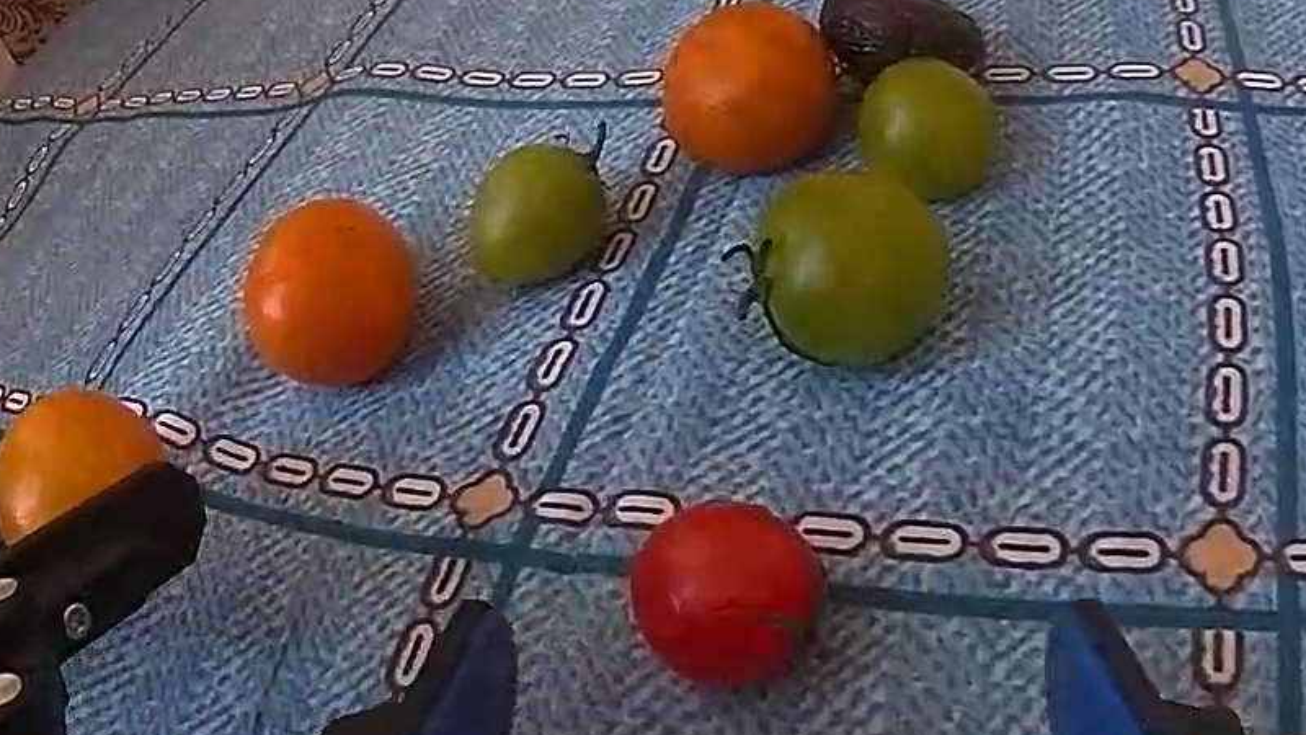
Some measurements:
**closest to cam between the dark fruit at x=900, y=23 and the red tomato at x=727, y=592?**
red tomato

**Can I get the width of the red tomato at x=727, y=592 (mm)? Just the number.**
28

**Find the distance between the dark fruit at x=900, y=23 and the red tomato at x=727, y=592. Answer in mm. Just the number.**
135

